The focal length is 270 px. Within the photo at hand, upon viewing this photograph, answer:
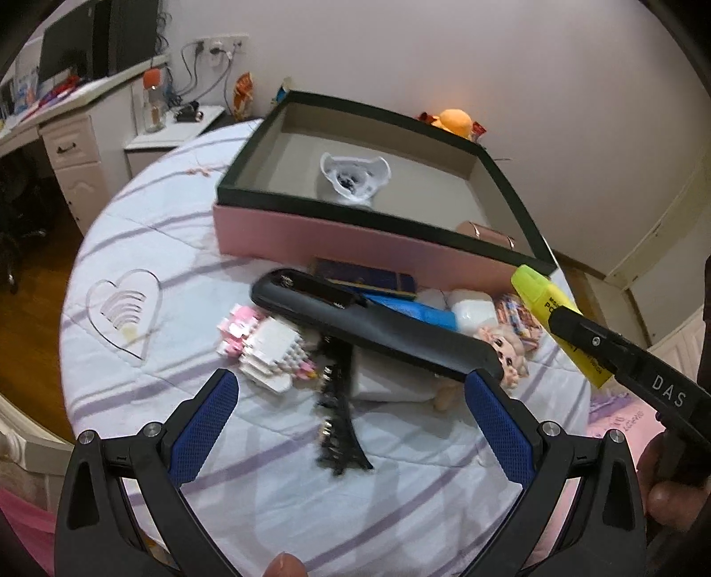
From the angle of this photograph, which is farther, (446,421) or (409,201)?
(409,201)

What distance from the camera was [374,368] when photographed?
5.74 inches

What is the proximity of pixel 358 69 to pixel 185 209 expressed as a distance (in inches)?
41.24

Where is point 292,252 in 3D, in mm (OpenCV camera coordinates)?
(-39, -27, 184)

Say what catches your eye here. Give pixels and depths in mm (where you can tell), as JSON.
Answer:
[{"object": "doll", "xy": [502, 351]}, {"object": "dark blue box", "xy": [365, 275], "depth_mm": 190}, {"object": "pink-white brick model", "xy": [262, 346], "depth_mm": 131}]

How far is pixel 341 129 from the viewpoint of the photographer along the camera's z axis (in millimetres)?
311

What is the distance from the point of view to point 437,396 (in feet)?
0.507

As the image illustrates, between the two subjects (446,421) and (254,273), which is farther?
(254,273)

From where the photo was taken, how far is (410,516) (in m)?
0.114

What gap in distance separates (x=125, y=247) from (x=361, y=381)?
0.654 ft

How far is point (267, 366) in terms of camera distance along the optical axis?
0.129m

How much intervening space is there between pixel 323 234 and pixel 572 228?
7.166ft

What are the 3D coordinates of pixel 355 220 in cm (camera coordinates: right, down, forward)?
(0.4, -4.3, 16.3)

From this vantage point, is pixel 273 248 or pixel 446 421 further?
pixel 273 248

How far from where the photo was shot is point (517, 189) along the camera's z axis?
1.294m

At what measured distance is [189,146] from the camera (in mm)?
249

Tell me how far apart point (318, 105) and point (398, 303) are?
273 millimetres

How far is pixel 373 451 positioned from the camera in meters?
0.135
